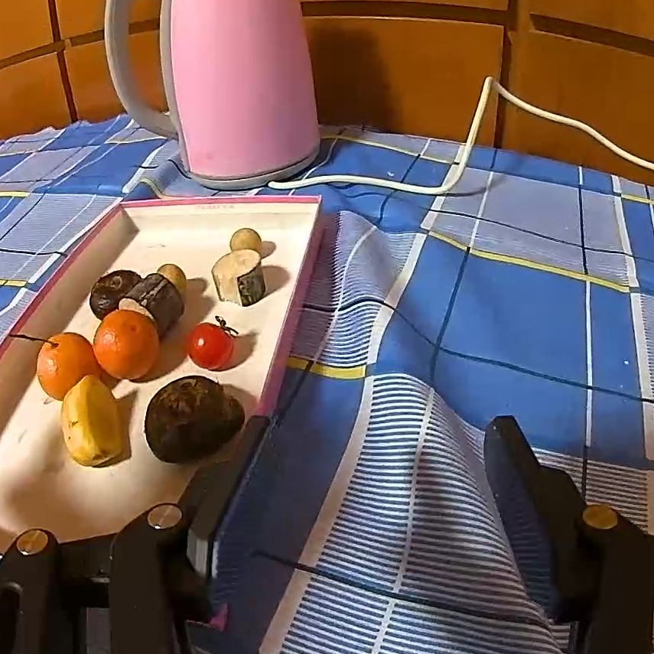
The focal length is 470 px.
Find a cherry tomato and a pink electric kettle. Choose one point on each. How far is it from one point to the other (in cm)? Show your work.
Cherry tomato: pixel (210, 346), depth ≈ 24.1 cm
Pink electric kettle: pixel (237, 64), depth ≈ 35.3 cm
Offset across the image ≈ 22.8 cm
Depth offset = 35.3 - 24.1 = 11.2 cm
Total distance = sqrt(offset across the image^2 + depth offset^2) = sqrt(22.8^2 + 11.2^2) = 25.4 cm
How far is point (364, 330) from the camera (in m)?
0.260
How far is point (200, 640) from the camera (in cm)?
14.1
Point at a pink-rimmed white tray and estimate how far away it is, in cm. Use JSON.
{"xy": [307, 255], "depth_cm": 29.8}
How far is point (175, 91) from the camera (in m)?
0.372
